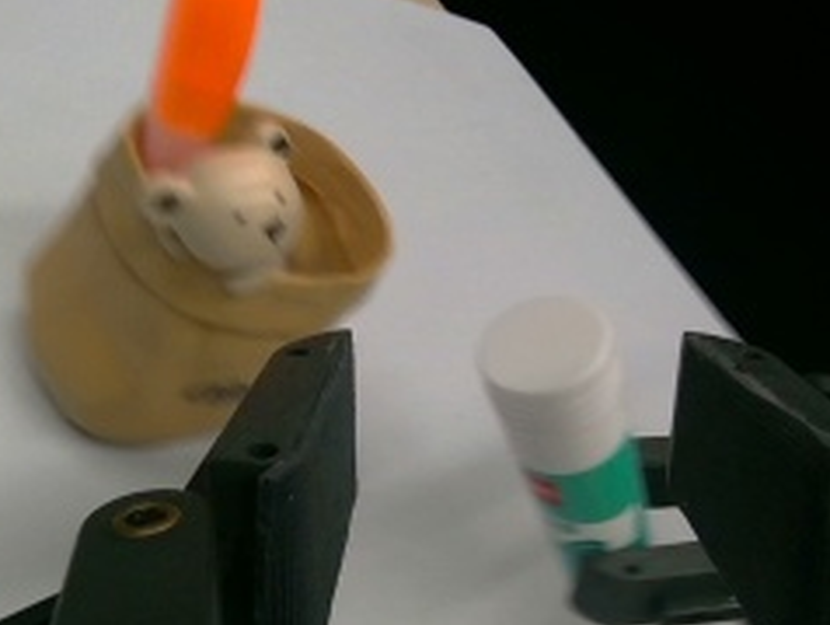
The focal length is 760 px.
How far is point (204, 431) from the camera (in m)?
0.226
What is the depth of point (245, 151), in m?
0.162
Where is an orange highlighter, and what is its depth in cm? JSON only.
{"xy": [179, 120], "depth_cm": 16.8}
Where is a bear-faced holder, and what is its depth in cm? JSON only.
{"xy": [158, 326], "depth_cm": 18.4}
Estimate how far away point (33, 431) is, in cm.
20.6
